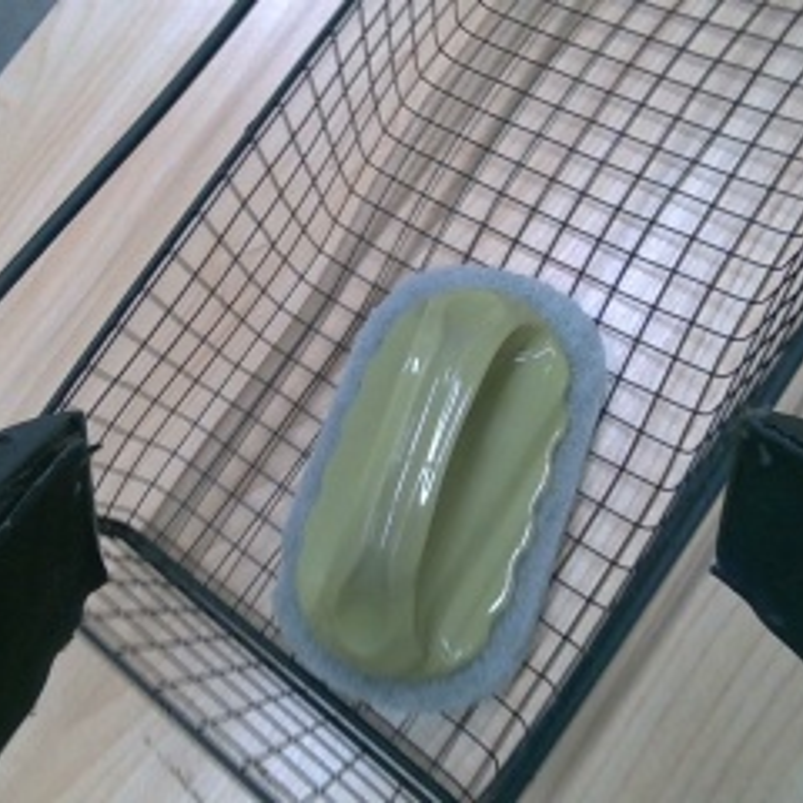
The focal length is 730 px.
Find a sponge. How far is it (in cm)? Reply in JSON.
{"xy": [423, 533], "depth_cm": 18.7}
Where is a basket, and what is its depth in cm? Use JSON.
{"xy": [660, 155], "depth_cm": 24.6}
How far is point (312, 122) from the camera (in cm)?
29.0
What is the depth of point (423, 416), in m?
0.20
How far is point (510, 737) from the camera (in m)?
0.21
